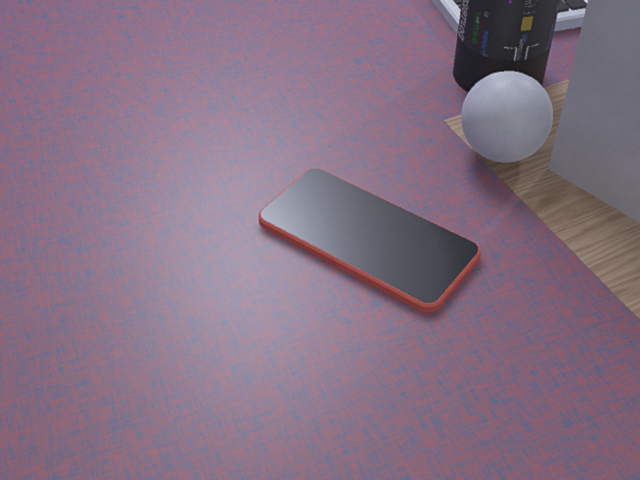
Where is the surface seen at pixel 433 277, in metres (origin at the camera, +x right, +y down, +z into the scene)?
(0.074, 0.024, 0.605)

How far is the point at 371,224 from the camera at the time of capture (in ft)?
2.098

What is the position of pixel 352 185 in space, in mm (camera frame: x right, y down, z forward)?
(23, -39, 668)

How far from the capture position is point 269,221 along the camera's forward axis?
64.1 cm

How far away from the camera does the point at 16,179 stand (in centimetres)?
68.3

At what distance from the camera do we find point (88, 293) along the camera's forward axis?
60.4cm

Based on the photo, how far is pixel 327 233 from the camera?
0.633 metres

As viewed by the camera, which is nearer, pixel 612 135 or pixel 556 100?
pixel 612 135

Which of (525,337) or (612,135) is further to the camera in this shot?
(612,135)

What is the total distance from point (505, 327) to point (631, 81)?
180 millimetres

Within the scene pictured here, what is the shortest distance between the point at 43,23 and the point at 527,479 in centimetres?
58.6

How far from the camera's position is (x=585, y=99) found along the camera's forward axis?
635 millimetres

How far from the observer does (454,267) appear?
2.005ft

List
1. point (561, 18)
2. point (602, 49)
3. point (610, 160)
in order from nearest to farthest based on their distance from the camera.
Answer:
point (602, 49) → point (610, 160) → point (561, 18)

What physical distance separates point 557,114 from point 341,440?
353 mm

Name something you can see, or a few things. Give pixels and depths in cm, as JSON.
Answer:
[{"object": "phone", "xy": [371, 238], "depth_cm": 63.0}]

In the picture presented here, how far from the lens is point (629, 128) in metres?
0.619

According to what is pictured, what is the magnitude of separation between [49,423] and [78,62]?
1.205 ft
